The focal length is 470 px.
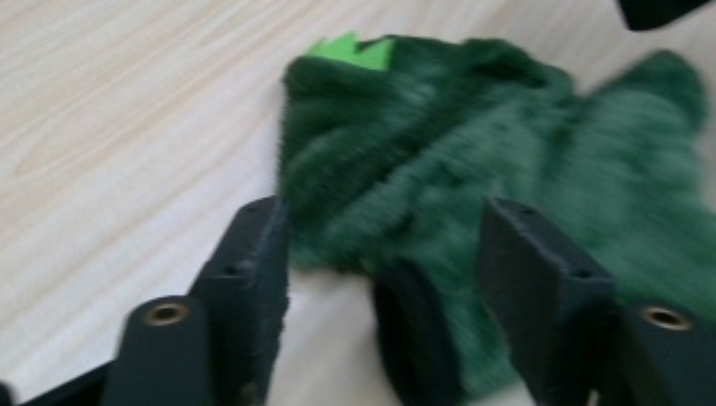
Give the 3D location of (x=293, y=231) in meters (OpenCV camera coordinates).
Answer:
(-0.023, 0.010, 0.171)

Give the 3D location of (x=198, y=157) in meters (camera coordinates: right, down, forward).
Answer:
(-0.067, -0.019, 0.197)

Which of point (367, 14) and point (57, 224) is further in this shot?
point (367, 14)

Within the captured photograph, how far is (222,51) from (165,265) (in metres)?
0.113

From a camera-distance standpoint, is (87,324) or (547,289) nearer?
(547,289)

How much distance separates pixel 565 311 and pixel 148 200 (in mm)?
162

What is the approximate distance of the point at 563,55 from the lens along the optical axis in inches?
10.13

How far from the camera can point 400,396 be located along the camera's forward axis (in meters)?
0.155

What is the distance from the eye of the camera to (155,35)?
228 mm

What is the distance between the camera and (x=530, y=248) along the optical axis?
3.18 inches

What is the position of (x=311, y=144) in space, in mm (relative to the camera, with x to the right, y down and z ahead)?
(-18, -22, 177)

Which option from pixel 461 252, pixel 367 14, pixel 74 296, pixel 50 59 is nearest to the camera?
pixel 461 252

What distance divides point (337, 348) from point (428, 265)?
0.054 metres

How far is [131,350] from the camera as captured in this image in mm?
60

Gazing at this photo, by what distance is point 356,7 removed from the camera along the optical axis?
0.255m

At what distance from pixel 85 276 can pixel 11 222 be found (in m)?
0.038

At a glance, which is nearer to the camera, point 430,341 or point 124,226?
point 430,341

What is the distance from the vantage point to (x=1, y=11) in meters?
0.223

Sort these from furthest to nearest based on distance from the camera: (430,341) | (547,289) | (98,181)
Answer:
1. (98,181)
2. (430,341)
3. (547,289)

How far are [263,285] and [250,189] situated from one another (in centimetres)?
12.1

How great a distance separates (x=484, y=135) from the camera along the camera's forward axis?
0.554 feet

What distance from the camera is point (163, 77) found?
8.50 inches

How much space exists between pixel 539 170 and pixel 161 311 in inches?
5.41
